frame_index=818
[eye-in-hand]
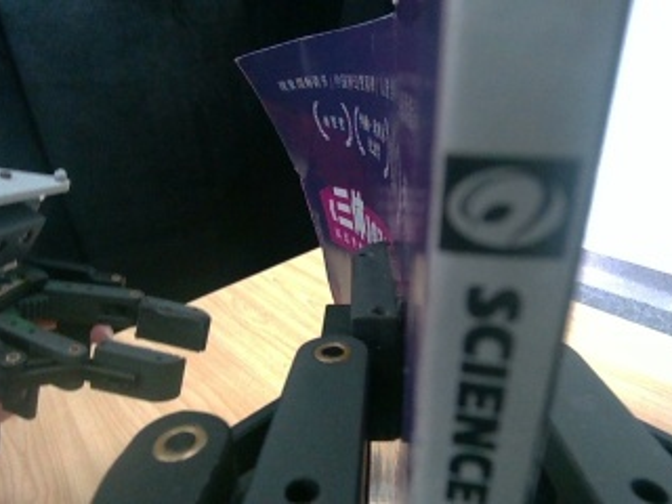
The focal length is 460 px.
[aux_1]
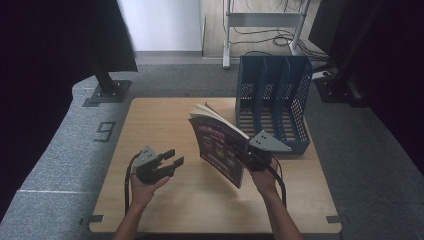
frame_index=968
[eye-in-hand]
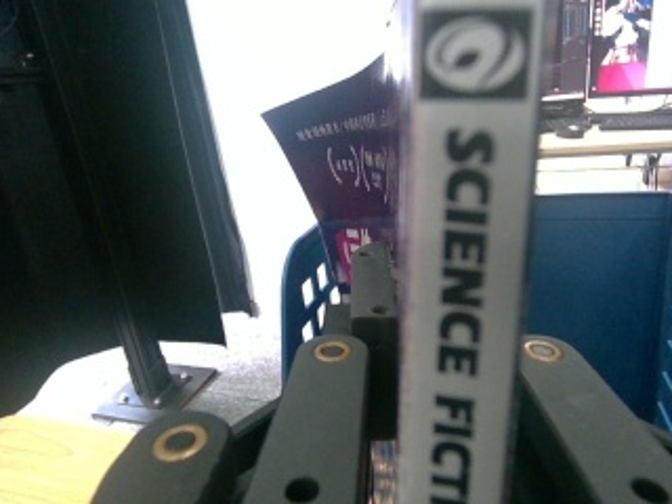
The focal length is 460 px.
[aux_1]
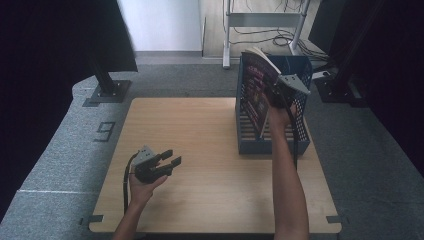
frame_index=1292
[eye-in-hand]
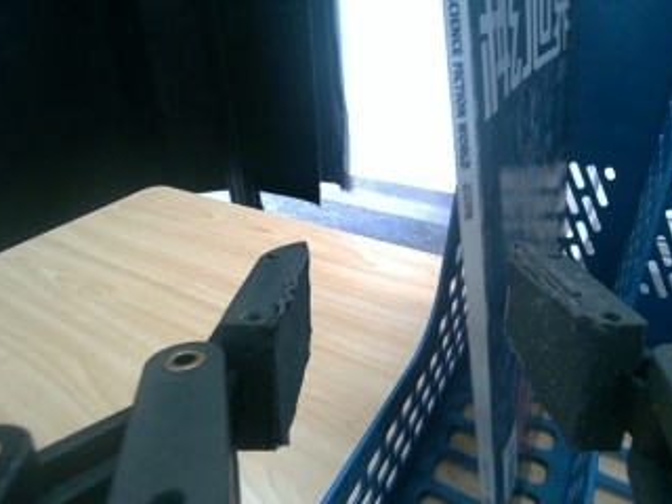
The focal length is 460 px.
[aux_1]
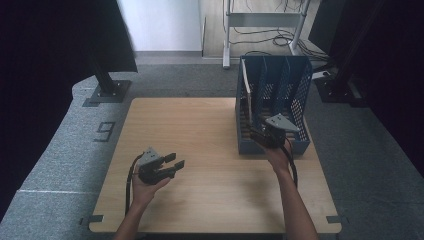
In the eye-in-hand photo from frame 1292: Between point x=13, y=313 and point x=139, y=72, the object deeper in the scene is point x=139, y=72.
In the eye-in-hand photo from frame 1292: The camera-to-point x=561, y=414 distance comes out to 7.7 centimeters.
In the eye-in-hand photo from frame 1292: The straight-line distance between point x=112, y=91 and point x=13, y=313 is 105.3 centimeters.
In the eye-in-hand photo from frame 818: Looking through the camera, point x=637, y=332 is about 44.2 centimeters away.
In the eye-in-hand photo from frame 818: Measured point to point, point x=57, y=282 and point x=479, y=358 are 27.8 centimeters apart.
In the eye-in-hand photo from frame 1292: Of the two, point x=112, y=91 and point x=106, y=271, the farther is point x=112, y=91.
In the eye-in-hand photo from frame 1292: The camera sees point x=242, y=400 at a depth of 7.4 centimeters.
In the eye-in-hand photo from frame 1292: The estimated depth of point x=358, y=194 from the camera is 203.0 centimeters.
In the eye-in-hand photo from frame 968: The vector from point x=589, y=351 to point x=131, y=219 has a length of 140.6 centimeters.
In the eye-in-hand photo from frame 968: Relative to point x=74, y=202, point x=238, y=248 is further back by 49.2 centimeters.
